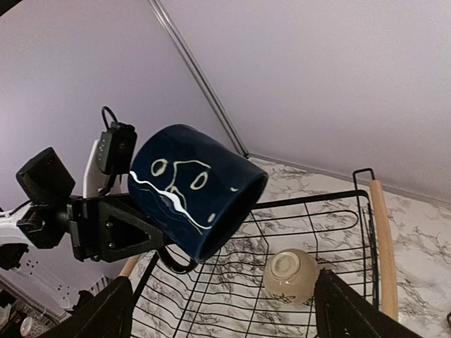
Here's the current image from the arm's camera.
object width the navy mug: 4.1 inches
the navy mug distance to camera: 6.4 inches
